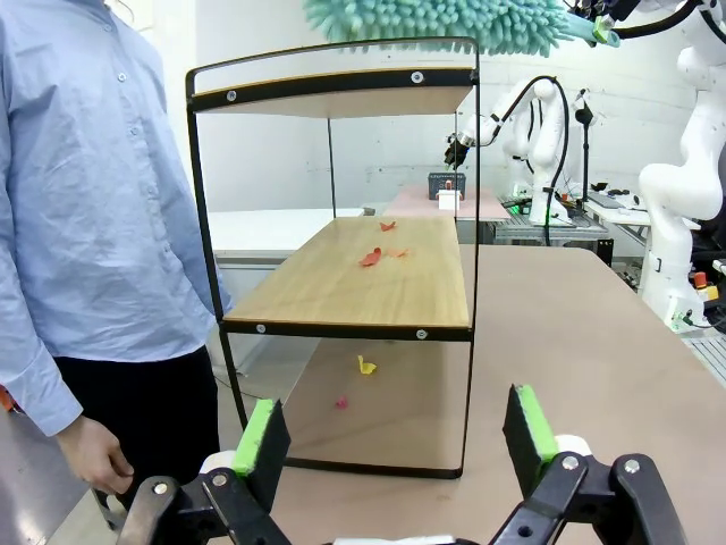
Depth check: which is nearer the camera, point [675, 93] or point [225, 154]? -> Point [225, 154].
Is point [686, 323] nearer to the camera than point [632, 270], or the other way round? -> Point [686, 323].
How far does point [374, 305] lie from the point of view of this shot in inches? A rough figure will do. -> 13 inches.
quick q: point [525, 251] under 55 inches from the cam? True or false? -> True.
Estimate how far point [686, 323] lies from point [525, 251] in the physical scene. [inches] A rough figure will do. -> 18 inches.
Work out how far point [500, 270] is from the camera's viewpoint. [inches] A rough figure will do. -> 34 inches.
